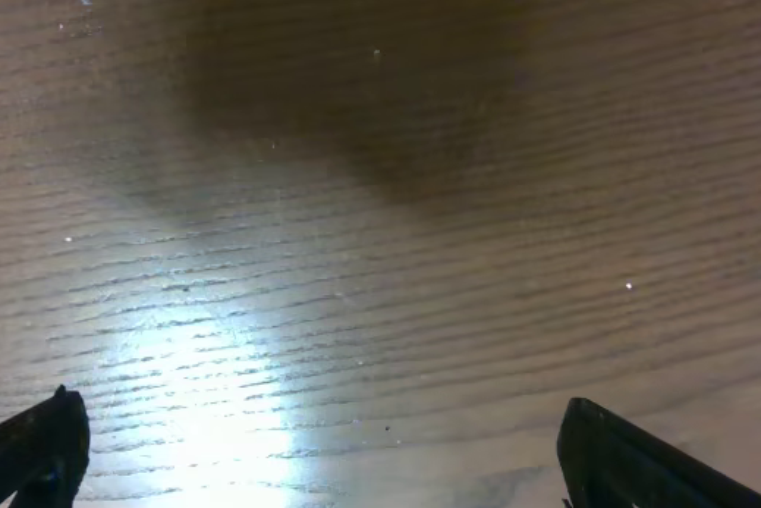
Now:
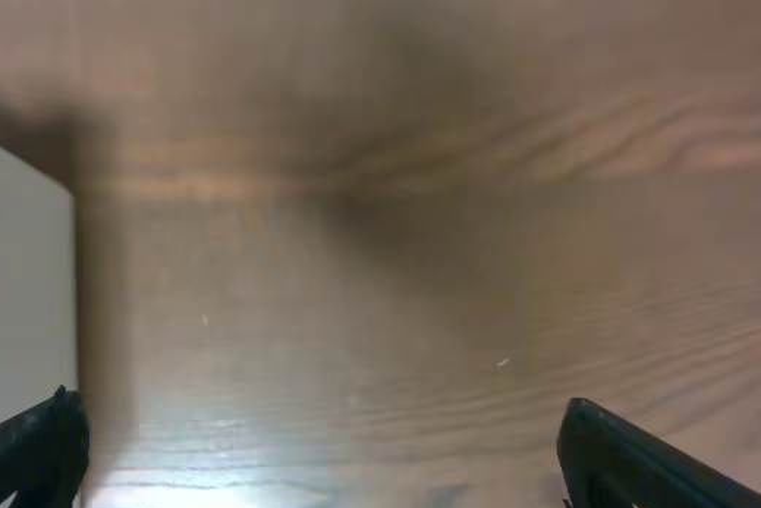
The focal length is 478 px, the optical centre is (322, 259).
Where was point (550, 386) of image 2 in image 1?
[698, 325]
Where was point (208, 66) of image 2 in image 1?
out of view
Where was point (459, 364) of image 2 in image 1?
[550, 298]
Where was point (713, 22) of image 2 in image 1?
out of view
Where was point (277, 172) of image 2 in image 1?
out of view
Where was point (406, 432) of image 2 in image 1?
[449, 407]
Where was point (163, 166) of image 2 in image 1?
out of view
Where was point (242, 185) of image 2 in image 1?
out of view
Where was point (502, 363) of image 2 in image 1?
[625, 292]
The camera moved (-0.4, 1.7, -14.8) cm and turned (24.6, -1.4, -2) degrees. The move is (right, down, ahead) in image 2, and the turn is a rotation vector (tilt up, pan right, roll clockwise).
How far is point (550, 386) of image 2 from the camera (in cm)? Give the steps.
Same point in image 1: (698, 325)
Lens distortion: small
Without the rotation = (698, 325) rotated by (-24.6, 1.4, 2) degrees = (782, 585)
Parallax in x = 782 - 550 = 232 px
Pixels from centre = 782 - 322 = 460 px
Depth = (focal length × move right - pixels from centre × move ahead) / parallax = (478 × (-0.4) - 460 × (-14.8)) / 232 = (-191.2 - (-6808)) / 232 = 6616.8 / 232 = 28.5 cm
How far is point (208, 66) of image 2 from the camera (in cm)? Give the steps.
Same point in image 1: out of view, so can't triangulate
Estimated depth ≈ 31.0 cm
